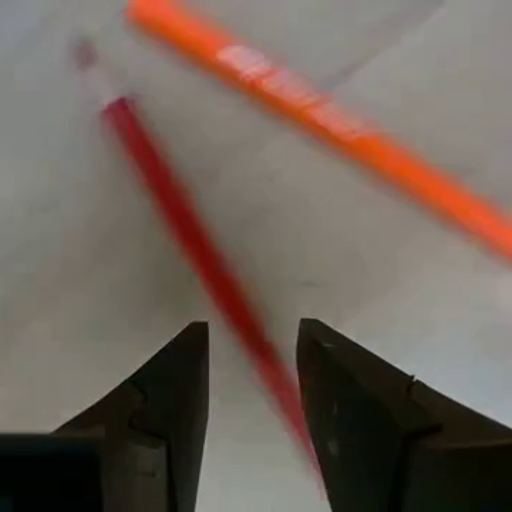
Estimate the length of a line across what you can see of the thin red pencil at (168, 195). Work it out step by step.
Physical span ≈ 9.3 cm
Edges: (78, 43), (305, 425)
Span in pixels = √((305 - 78)² + (425 - 43)²) = 444 px
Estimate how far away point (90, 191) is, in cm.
10.8
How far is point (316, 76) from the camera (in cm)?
11.0
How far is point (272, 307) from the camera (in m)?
0.12
